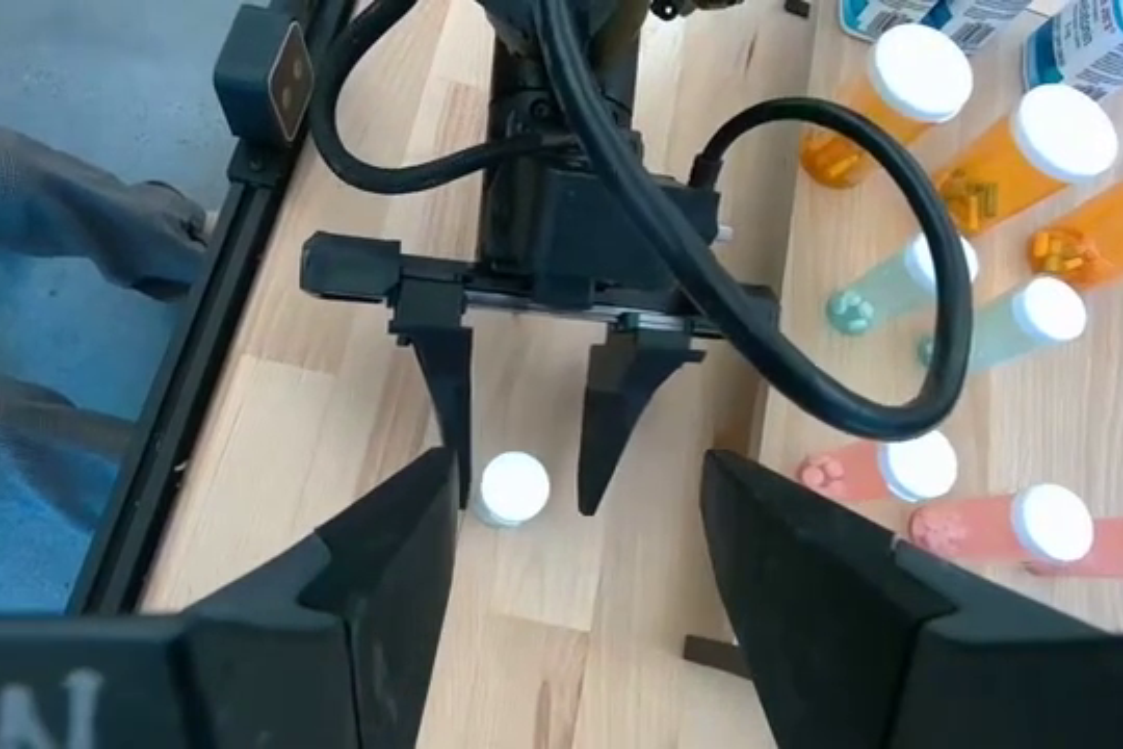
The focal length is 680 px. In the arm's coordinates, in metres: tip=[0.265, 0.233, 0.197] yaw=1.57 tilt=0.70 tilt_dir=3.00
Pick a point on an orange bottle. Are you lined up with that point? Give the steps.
Orange bottle: pixel (1113, 238)
Spot straight below the gripper: (476, 568)
Error right in the picture ~ 0.284 m
Error up in the picture ~ 0.143 m
Picture right, in the arm's axes = (cos(yaw), sin(yaw)) = (cos(1.57), sin(1.57)) = (0.001, 1.000)
Picture up, in the arm's axes = (-sin(yaw), cos(yaw)) = (-1.000, 0.001)
Move = error right * picture right + error up * picture up = 0.284 * (0.001, 1.000) + 0.143 * (-1.000, 0.001) = (-0.143, 0.284) m
Target = tip + move = (0.265, 0.233) + (-0.143, 0.284) = (0.122, 0.517) m
Length of the move = sqrt((-0.143)**2 + 0.284**2) = 0.318 m
Lined up (within 0.02 m)? 0.318 >= 0.02, so no
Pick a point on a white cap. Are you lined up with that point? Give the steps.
White cap: pixel (1063, 132)
Spot straight below the gripper: (476, 568)
Error right in the picture ~ 0.240 m
Error up in the picture ~ 0.174 m
Picture right, in the arm's axes = (cos(yaw), sin(yaw)) = (cos(1.57), sin(1.57)) = (0.001, 1.000)
Picture up, in the arm's axes = (-sin(yaw), cos(yaw)) = (-1.000, 0.001)
Move = error right * picture right + error up * picture up = 0.240 * (0.001, 1.000) + 0.174 * (-1.000, 0.001) = (-0.174, 0.240) m
Target = tip + move = (0.265, 0.233) + (-0.174, 0.240) = (0.091, 0.473) m
Length of the move = sqrt((-0.174)**2 + 0.240**2) = 0.296 m
Lined up (within 0.02 m)? 0.296 >= 0.02, so no
